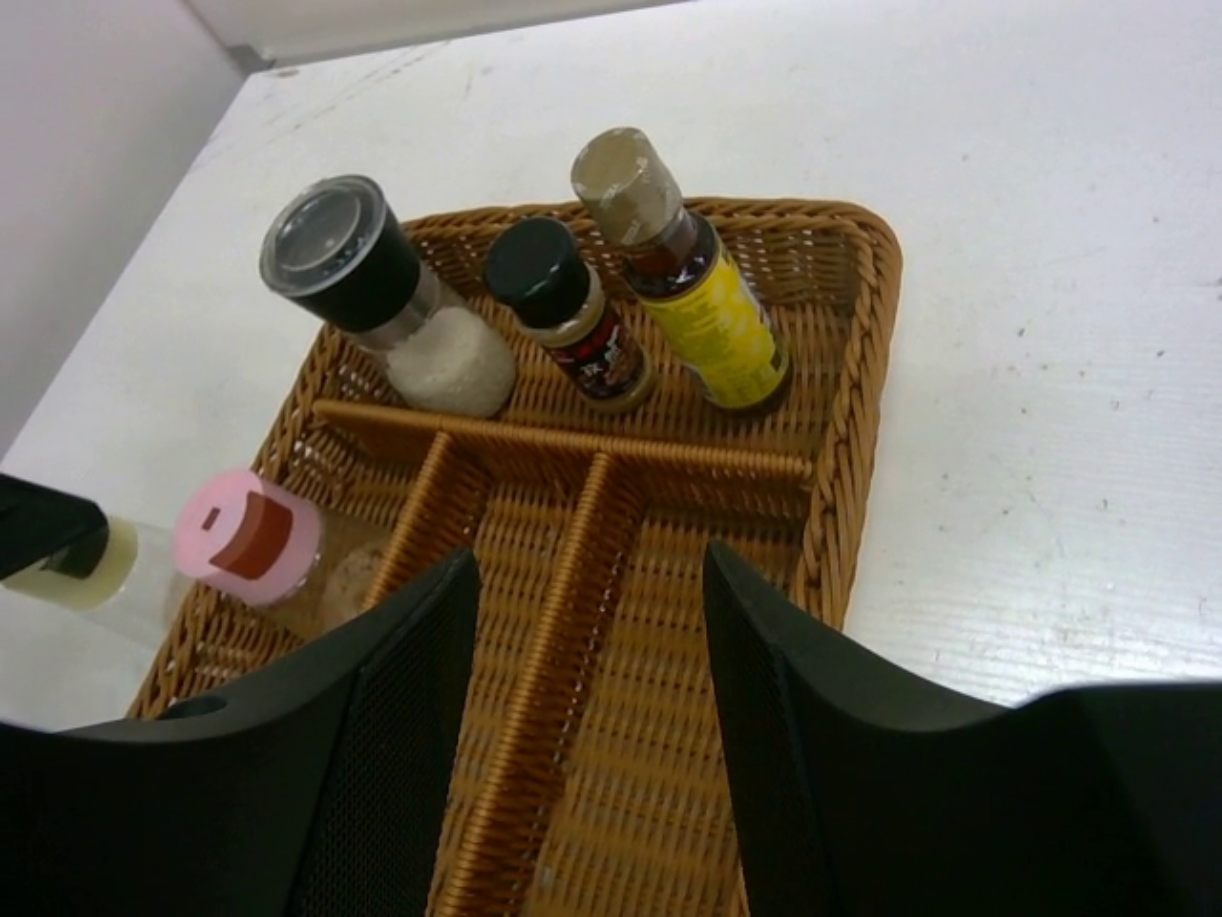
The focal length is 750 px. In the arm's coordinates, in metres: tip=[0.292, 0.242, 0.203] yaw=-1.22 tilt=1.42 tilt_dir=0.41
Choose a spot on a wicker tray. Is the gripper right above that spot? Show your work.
Wicker tray: at (867, 383)
Where the gripper would land: (771, 732)
Gap right in the image: about 0.062 m
Gap up in the image: about 0.107 m
Image right, in the arm's axes = (cos(yaw), sin(yaw)) = (cos(-1.22), sin(-1.22)) = (0.344, -0.939)
Image up, in the arm's axes = (-sin(yaw), cos(yaw)) = (0.939, 0.344)
Move = gap right * image right + gap up * image up = 0.062 * (0.344, -0.939) + 0.107 * (0.939, 0.344) = (0.122, -0.021) m
Target = tip + move = (0.292, 0.242) + (0.122, -0.021) = (0.414, 0.221) m
Distance to move = sqrt(0.122^2 + (-0.021)^2) = 0.124 m
Lined up (within 0.02 m)? 0.124 >= 0.02, so no
